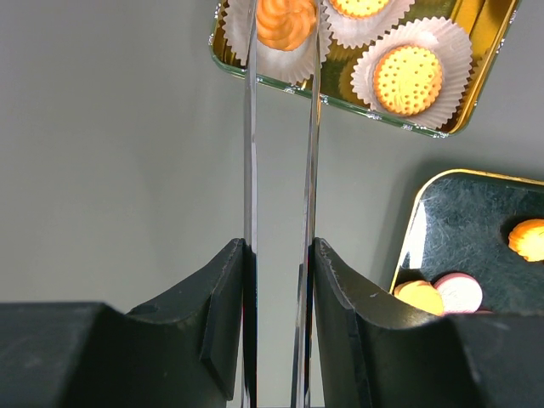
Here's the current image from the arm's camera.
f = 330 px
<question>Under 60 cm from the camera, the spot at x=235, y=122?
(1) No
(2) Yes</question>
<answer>2</answer>
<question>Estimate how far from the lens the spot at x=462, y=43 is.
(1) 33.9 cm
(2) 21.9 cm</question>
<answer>2</answer>
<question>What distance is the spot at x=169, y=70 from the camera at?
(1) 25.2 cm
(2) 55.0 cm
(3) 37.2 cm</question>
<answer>1</answer>
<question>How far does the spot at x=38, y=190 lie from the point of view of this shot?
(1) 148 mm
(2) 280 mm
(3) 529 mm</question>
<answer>2</answer>
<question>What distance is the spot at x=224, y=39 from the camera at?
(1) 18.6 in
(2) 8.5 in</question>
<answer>2</answer>
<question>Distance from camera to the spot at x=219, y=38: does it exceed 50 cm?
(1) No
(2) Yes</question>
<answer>1</answer>
